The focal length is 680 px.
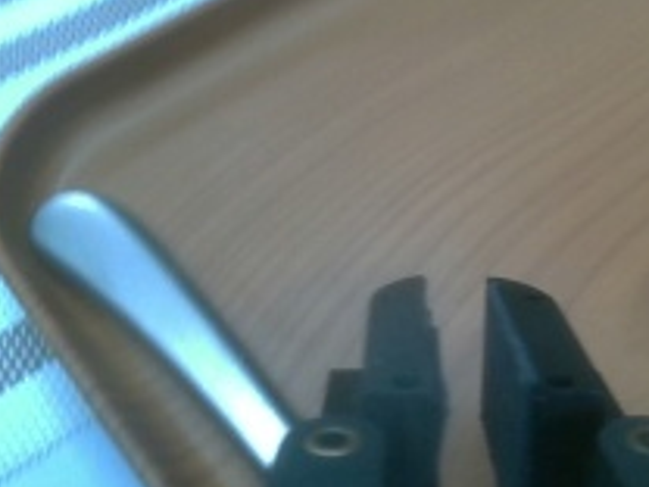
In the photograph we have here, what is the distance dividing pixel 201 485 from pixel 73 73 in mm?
91

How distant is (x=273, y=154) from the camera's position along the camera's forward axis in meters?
0.153

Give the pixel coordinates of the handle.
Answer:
[132, 285]

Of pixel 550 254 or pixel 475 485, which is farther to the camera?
pixel 550 254

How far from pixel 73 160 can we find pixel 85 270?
0.096 ft

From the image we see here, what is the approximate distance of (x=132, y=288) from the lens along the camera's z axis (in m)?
0.132

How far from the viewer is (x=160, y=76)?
0.525 ft

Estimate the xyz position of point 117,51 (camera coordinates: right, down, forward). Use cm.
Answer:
(-4.4, -4.1, 15.5)

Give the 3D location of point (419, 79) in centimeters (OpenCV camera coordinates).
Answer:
(2.3, -3.9, 16.3)

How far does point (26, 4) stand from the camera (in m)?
0.179

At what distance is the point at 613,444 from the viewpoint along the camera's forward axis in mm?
67

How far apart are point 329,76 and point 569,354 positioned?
0.336 ft

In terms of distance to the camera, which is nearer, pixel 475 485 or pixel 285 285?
pixel 475 485

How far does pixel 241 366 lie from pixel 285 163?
5.2cm

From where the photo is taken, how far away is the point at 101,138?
0.154 meters

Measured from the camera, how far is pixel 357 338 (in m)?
0.133

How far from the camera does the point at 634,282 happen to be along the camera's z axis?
0.138 meters

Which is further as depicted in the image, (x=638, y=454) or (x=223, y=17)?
(x=223, y=17)
